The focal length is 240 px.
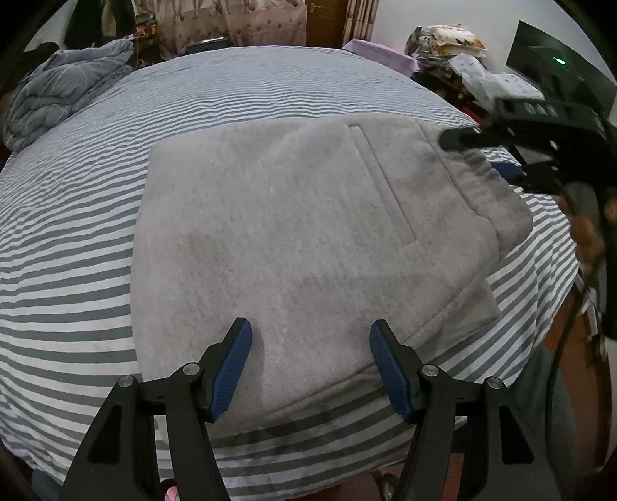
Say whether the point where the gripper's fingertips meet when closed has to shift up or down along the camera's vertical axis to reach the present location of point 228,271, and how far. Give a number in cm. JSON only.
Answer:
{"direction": "up", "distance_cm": 2.9}

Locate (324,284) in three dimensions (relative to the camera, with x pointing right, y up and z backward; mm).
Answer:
(8, -13, -121)

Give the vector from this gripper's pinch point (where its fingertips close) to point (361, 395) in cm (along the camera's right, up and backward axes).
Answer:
(3.4, -5.2, -0.1)

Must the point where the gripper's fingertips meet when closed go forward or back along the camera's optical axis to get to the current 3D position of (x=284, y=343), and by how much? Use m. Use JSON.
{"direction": "back", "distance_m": 0.021}

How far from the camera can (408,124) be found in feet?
0.51

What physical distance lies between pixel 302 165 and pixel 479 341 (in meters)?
0.20

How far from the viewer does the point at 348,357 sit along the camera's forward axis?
0.11 m

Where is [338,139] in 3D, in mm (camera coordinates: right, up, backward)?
(20, 86, -152)

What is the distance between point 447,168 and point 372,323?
0.417ft

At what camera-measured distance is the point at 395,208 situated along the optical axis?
13.9cm

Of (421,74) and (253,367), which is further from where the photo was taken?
(421,74)

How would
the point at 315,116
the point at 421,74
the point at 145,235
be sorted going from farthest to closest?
the point at 421,74
the point at 315,116
the point at 145,235

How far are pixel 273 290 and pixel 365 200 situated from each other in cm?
7.7

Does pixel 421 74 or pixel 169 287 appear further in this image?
pixel 421 74

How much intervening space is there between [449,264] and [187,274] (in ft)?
0.50

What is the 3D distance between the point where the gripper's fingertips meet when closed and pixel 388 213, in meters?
0.08

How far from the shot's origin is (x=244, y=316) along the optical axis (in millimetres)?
113

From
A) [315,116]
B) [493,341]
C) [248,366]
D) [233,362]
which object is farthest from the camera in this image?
[315,116]

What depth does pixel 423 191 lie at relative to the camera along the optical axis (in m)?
0.14

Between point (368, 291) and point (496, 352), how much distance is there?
0.530ft

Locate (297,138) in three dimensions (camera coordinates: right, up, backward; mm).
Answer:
(-8, 87, -152)

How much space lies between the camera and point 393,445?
4.57 inches

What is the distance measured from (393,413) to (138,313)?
17.3 centimetres

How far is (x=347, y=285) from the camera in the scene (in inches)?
4.82

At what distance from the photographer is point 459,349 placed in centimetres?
15.5

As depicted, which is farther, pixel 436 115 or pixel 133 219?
pixel 436 115

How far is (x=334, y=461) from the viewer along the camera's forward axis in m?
0.11
